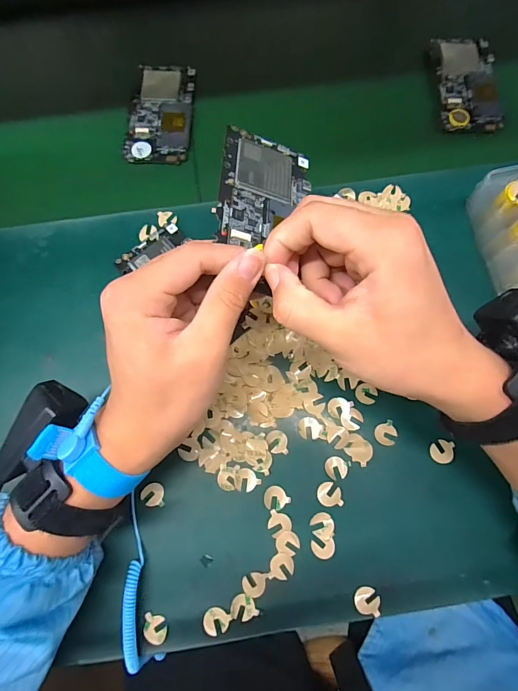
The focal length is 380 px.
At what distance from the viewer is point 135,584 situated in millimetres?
264

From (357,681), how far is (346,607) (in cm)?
22.2

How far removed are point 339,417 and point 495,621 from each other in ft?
1.135

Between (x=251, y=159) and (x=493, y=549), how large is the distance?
12.99 inches

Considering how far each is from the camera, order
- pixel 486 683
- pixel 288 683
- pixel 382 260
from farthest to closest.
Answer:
1. pixel 288 683
2. pixel 486 683
3. pixel 382 260

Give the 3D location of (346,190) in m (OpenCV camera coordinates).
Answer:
(0.082, -0.144, 0.349)

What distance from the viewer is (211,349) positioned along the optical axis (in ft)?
0.670

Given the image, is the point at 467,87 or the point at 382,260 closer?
the point at 382,260

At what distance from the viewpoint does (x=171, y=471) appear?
29.7 centimetres

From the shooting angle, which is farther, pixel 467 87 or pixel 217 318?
pixel 467 87

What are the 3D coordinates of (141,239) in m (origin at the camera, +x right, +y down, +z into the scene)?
(-0.106, -0.096, 0.339)

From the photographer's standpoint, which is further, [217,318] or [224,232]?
[224,232]

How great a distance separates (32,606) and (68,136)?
0.517 m

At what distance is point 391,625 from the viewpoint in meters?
0.435

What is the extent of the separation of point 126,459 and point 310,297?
14.0 centimetres

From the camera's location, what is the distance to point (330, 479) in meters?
0.291

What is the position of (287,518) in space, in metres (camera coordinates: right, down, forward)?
(0.022, 0.131, 0.285)

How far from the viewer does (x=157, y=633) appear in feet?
0.870

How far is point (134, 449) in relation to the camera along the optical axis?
21.6cm

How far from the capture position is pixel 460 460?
0.290 metres

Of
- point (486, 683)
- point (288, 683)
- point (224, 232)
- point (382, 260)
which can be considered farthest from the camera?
point (288, 683)

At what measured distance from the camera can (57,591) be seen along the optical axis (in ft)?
0.734

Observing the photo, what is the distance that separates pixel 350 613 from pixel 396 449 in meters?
0.121
